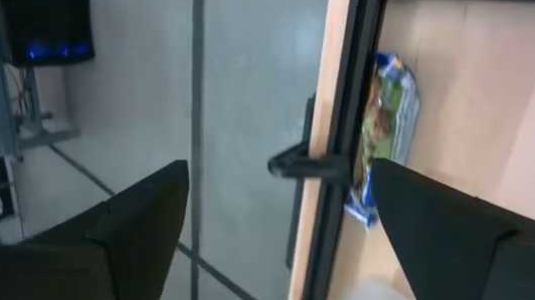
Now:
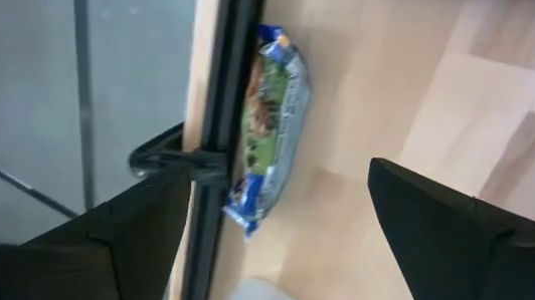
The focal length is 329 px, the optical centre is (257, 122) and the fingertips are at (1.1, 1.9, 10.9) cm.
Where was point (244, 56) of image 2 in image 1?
[364, 77]
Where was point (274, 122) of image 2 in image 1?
[390, 128]
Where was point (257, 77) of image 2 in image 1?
[375, 93]
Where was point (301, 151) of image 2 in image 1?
[414, 152]
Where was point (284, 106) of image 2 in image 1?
[398, 114]
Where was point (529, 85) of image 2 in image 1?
out of view
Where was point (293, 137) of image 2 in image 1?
[406, 140]
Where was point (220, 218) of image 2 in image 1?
[341, 215]
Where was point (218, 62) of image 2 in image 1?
[343, 82]
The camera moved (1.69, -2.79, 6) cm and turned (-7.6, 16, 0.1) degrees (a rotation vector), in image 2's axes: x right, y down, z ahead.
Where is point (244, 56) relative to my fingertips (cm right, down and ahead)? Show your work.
Same point in image 1: (364, 77)
Lens distortion: small
With the camera's turn undone = (364, 77) rotated by (7.6, -16, -0.1) degrees = (270, 34)
Shift in x = 270 - 244 = 26 px
Pixels from centre = 270 - 257 = 13 px
Depth = (focal length * move right - pixels from centre * move ahead) / shift = (329 * 1.69 - 13 * 6) / 26 = (556.01 - 78) / 26 = 478.01 / 26 = 18.4 cm
Right of the camera = (x - centre x) * depth / focal length = (244 - 257) * 18.4 / 329 = -0.7 cm
Down from the camera = (y - centre y) * depth / focal length = (56 - 122) * 18.4 / 329 = -3.7 cm
From the fingertips = (right, down, depth) - fingertips = (-0.7, -3.7, 18.4) - (1.1, 1.9, 10.9) = (-1.8, -5.6, 7.5) cm
Is that point where the fingertips would close? no
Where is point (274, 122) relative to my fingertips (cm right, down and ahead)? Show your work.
Same point in image 1: (390, 128)
Lens distortion: small
With the camera's turn undone = (390, 128) rotated by (7.6, -16, -0.1) degrees = (292, 85)
Shift in y = 85 - 122 = -37 px
Pixels from centre = 85 - 122 = -37 px
Depth = (focal length * move down - pixels from centre * move ahead) / shift = (329 * (-2.79) - (-37) * 6) / (-37) = (-917.91 - (-222)) / (-37) = -695.91 / (-37) = 18.8 cm
Right of the camera = (x - centre x) * depth / focal length = (274 - 257) * 18.8 / 329 = 1.0 cm
Down from the camera = (y - centre y) * depth / focal length = (122 - 122) * 18.8 / 329 = 0.0 cm
From the fingertips = (right, down, depth) - fingertips = (1.0, 0.0, 18.8) - (1.1, 1.9, 10.9) = (-0.1, -1.9, 7.9) cm
Is that point where the fingertips would close? no
